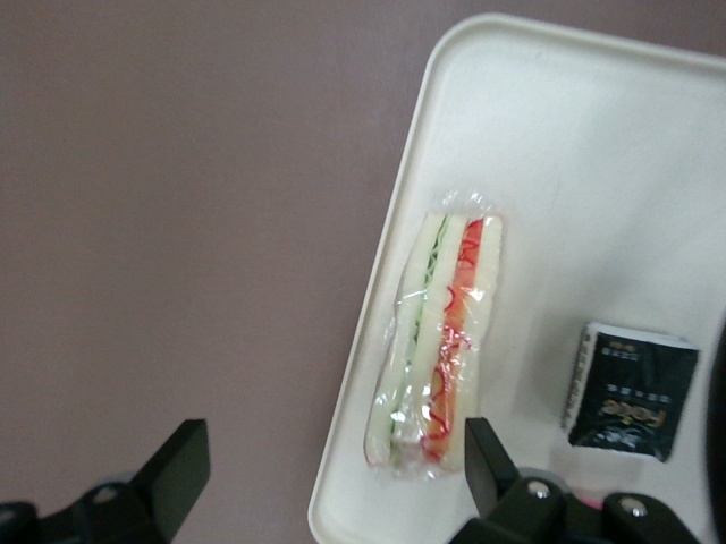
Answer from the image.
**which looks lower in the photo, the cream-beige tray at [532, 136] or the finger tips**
The finger tips.

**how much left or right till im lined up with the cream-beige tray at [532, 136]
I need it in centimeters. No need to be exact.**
Right 10 centimeters.

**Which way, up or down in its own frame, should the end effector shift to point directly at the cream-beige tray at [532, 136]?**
Up.

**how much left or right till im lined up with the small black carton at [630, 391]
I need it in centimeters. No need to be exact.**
Right 16 centimeters.

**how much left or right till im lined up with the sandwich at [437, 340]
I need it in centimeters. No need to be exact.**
Right 4 centimeters.

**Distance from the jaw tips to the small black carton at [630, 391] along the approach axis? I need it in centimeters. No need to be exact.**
9 centimeters.

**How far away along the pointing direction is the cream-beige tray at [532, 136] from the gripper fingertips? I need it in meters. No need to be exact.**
0.11 meters.

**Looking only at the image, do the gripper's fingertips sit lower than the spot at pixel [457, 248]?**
Yes.

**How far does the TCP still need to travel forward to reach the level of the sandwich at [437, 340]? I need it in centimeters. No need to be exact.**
7 centimeters.

